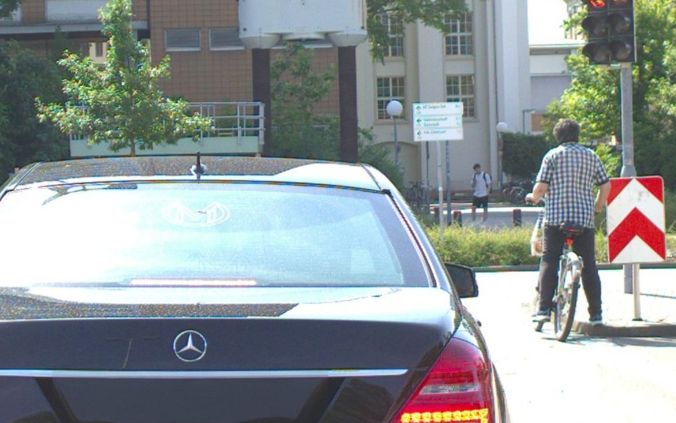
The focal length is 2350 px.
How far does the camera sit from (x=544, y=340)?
20164 mm

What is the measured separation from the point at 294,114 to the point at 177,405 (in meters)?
65.0

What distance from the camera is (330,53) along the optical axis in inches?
2921

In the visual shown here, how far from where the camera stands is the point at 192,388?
603 cm

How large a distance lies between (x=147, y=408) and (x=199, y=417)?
136mm

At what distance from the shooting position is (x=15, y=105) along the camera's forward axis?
6133 cm

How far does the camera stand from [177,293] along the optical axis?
6434mm

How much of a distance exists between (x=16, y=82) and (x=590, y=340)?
4265 centimetres

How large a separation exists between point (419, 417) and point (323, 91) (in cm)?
6929

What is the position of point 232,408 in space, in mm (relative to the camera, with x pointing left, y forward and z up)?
(272, 6034, -501)

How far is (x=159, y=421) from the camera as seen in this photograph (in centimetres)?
607

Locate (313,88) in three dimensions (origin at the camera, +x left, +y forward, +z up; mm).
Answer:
(758, 73772, 3810)

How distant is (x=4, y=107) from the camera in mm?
61302

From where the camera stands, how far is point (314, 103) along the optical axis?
70908 millimetres

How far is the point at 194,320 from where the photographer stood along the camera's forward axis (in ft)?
19.9

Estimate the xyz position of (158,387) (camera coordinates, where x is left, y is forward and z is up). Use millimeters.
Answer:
(462, 6020, -448)
